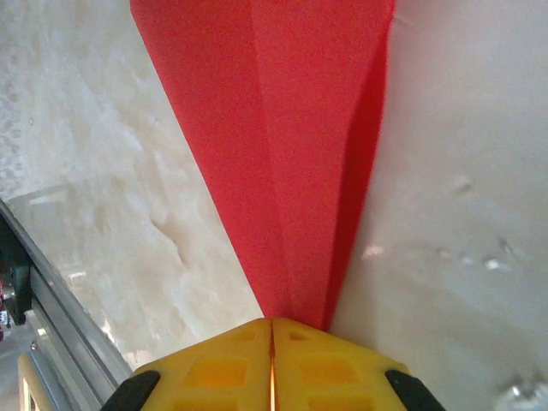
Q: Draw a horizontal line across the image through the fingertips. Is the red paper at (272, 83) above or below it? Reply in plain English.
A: The red paper at (272, 83) appears above the fingertips in the image.
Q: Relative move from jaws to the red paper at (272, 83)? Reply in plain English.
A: 1 millimetre left, 65 millimetres up and 13 millimetres forward from the fingertips.
